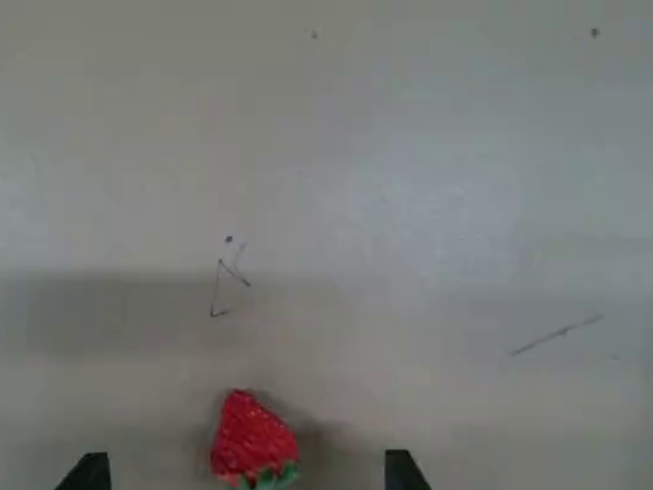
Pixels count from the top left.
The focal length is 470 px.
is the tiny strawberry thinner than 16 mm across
no

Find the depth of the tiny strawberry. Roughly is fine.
162 mm

